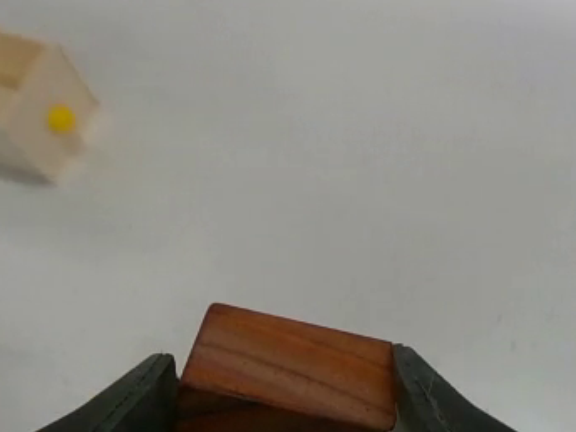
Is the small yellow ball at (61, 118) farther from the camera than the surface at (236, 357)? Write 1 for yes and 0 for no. 1
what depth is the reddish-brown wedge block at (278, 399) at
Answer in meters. Approximately 0.128 m.
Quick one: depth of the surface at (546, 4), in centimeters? It's 48.1 cm away.
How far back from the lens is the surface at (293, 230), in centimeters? Maybe 43.8 cm.
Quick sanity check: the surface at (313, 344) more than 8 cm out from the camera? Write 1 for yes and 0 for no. 1
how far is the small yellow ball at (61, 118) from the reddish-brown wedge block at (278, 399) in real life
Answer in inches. I get 15.8 in.
